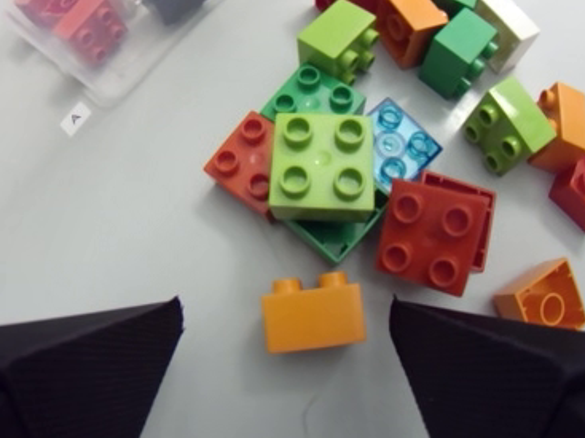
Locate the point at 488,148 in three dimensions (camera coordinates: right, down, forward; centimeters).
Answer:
(8.7, -3.1, 14.1)

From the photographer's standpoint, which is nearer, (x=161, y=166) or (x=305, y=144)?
(x=305, y=144)

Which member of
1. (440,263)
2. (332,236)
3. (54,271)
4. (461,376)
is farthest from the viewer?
(54,271)

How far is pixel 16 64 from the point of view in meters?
0.185

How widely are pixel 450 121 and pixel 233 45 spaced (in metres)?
0.114

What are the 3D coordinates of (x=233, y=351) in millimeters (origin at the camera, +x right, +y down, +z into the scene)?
(-24, 54, 139)

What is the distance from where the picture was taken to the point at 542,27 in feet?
0.537

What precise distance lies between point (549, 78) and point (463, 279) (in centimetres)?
14.6

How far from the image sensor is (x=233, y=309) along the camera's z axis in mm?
143

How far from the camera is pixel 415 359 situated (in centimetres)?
9.1

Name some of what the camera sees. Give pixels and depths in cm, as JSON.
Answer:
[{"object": "small orange block", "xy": [313, 312], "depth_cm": 11.0}, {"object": "big red brick", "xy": [437, 230], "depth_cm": 10.5}, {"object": "light green brick", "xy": [322, 163], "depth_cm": 10.8}]

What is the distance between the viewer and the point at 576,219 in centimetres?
13.7

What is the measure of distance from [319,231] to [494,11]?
136mm

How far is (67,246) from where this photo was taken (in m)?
0.153

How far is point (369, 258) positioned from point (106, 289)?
0.117m

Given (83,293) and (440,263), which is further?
(83,293)

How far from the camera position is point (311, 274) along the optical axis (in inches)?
5.65

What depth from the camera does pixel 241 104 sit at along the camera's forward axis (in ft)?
0.530
